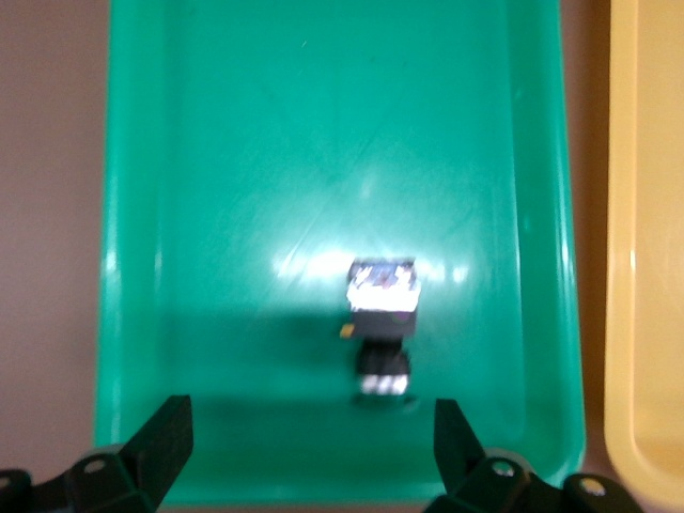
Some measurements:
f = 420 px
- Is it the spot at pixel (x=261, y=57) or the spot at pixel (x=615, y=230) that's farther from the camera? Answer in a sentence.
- Ranking the spot at pixel (x=261, y=57) and the spot at pixel (x=615, y=230) by depth, the farther comes out as the spot at pixel (x=261, y=57).
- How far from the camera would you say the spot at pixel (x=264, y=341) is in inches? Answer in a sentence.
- The z-distance from the camera to the spot at pixel (x=264, y=341) is 9.3 inches.
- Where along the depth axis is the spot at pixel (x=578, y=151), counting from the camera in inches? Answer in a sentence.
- The camera's distance to the spot at pixel (x=578, y=151) comes out to 9.7 inches.
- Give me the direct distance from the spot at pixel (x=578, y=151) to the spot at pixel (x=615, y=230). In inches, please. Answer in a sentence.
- distance from the spot at pixel (x=578, y=151) to the spot at pixel (x=615, y=230) is roughly 2.3 inches
